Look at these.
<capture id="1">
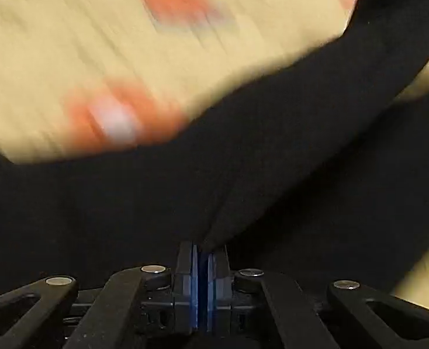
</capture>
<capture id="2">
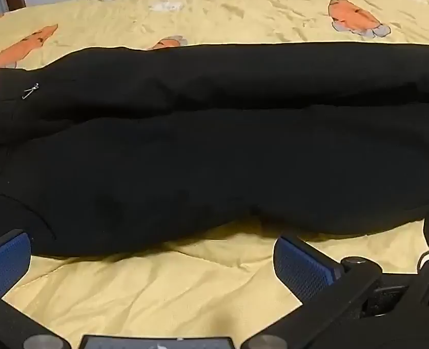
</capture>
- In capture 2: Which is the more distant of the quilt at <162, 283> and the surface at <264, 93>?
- The surface at <264, 93>.
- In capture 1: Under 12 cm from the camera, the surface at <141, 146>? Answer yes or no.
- No.
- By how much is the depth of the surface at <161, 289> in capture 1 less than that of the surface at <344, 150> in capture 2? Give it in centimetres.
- 20.3 cm.
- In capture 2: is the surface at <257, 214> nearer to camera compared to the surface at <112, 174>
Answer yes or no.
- Yes.
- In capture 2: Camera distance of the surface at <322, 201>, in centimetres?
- 26.4 cm.
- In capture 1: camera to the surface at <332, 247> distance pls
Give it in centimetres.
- 24.3 cm.
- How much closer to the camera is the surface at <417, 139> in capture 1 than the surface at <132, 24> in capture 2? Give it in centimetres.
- 27.1 cm.
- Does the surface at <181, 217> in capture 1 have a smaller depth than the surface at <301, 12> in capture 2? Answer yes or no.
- Yes.
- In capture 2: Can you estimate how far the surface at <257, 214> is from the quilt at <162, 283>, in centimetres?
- 7.5 cm.
